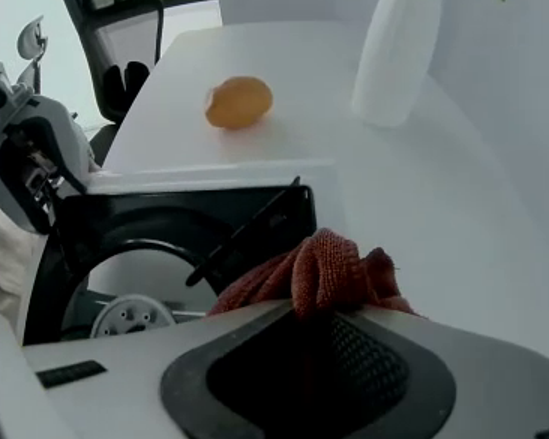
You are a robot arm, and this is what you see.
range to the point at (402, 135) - 28 centimetres
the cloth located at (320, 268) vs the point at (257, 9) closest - the cloth located at (320, 268)
